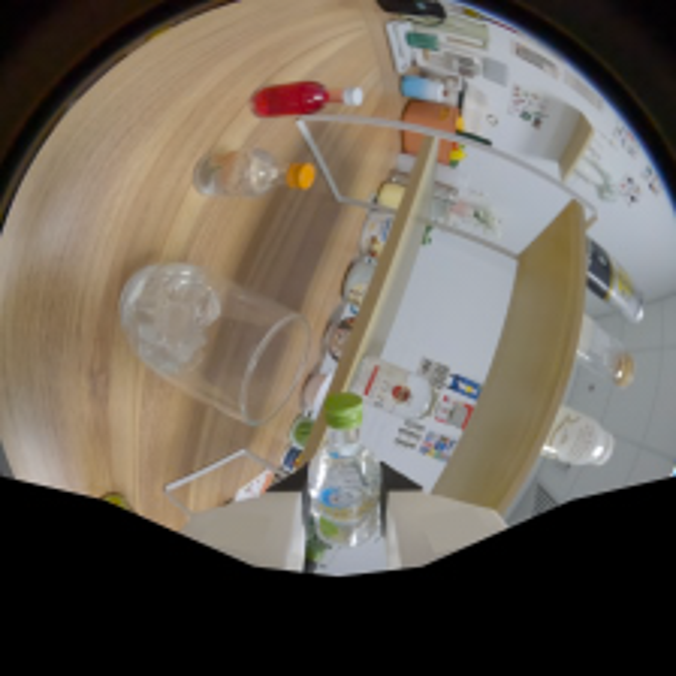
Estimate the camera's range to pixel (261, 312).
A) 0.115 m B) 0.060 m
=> A) 0.115 m
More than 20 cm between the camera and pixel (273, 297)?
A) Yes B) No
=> A) Yes
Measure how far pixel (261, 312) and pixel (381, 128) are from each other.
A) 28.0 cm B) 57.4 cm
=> B) 57.4 cm
